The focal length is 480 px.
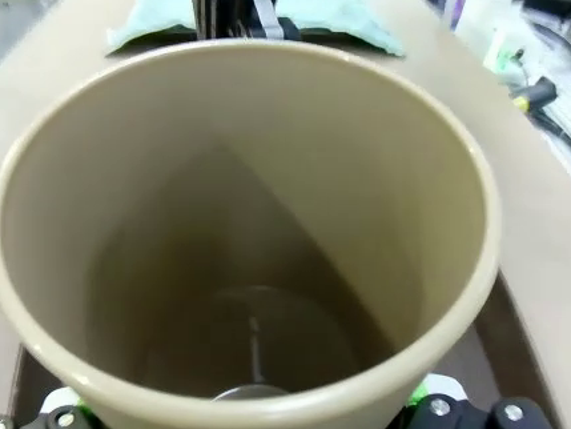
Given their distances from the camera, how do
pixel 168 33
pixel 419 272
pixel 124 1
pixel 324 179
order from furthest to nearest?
pixel 124 1, pixel 168 33, pixel 324 179, pixel 419 272

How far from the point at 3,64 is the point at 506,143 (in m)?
0.578

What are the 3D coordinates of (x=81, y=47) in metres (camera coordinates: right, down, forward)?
(-0.250, -0.203, 0.531)

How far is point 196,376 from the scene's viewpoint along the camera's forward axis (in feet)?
0.535

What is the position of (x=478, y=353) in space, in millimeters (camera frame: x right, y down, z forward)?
(119, 86, 274)

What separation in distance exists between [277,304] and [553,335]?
0.228 metres

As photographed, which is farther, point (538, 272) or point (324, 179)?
point (538, 272)

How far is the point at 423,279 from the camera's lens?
111 mm

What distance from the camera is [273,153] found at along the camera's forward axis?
0.439ft

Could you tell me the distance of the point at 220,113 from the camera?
125mm

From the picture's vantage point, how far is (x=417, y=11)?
69.4 centimetres

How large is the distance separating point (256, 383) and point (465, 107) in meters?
0.419

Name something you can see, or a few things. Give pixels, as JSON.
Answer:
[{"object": "tumbler", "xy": [242, 275]}]

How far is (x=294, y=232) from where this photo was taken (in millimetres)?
149

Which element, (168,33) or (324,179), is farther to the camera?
(168,33)

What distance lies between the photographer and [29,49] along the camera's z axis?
0.527m

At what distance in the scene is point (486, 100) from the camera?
0.505 metres

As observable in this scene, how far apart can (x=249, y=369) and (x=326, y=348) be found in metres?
0.030
